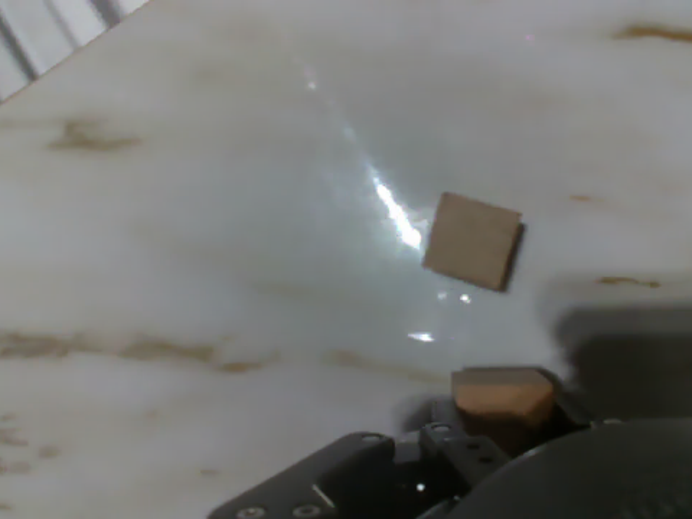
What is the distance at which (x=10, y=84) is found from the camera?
11.77 inches

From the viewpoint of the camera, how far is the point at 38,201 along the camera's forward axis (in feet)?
0.97

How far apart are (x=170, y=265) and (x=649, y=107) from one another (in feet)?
0.67

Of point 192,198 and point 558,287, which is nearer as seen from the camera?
point 558,287

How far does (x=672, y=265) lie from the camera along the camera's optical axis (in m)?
0.24

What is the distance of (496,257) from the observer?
0.23m

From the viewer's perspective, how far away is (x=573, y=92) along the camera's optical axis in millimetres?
251

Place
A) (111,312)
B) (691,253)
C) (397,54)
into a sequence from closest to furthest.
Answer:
1. (691,253)
2. (397,54)
3. (111,312)

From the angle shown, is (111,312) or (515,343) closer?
(515,343)

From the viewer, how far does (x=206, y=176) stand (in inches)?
11.02

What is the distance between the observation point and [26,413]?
29.6 cm

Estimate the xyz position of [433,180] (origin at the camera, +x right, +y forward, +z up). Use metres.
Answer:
(0.035, 0.262, 0.032)

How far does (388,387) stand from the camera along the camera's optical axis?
26.5cm

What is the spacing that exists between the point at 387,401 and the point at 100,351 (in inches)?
4.94

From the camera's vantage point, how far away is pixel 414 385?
26.3cm

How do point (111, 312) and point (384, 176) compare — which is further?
point (111, 312)

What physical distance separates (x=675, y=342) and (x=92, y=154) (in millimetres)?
252

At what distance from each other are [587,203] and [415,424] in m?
0.11

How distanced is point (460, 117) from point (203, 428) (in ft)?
0.55

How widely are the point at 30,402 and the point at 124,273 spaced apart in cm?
7.1

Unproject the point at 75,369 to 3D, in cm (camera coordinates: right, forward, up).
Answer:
(-11.6, 29.1, -4.8)

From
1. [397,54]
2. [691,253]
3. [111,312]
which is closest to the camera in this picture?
[691,253]

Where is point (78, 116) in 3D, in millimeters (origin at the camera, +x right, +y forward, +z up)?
(-114, 291, 62)
